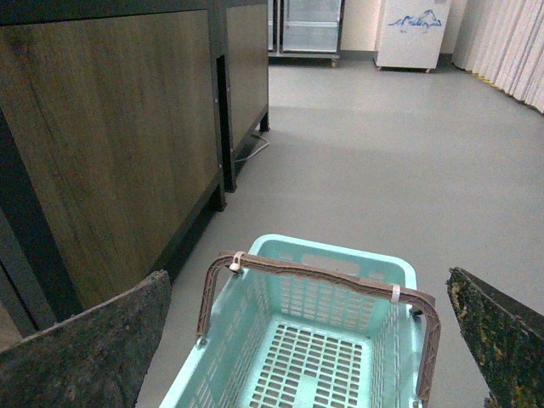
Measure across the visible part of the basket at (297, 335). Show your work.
True span ≈ 28.4 cm
Opposite edges: (199, 321), (439, 321)
Span in the image = 439 - 199 = 240 px
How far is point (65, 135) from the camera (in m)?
0.43
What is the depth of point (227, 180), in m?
1.19
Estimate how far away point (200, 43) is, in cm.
85.9
